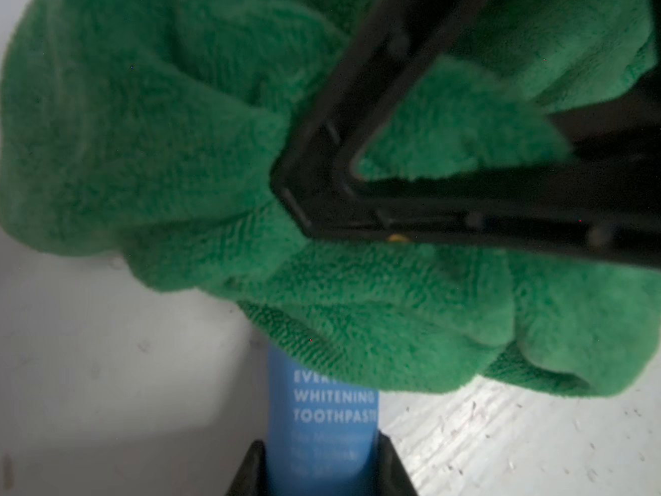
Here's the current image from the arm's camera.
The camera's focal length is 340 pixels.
For this image, determine the depth of the surface at (110, 159). Roughly is fine.
Answer:
6 cm.
The surface at (72, 165) is less than 14 cm from camera, true? Return a boolean.
Answer:
True
Tell me how far into the scene the surface at (81, 302) sits, measured from the camera. Roughly is fine.
Answer:
9 cm.
Looking at this photo, what's the depth of the surface at (342, 307)? Roughly is fine.
Answer:
7 cm.
Estimate depth: the surface at (559, 445). Roughly is fine.
Answer:
11 cm.
What's the range from the camera to the surface at (179, 443)? Roughly is fine.
Answer:
9 cm.
quick q: the surface at (296, 431) under 14 cm from the cam? Return a boolean.
Answer:
True
dist the surface at (179, 443) to the surface at (81, 302)? Roughly is fine.
Answer:
5 cm.
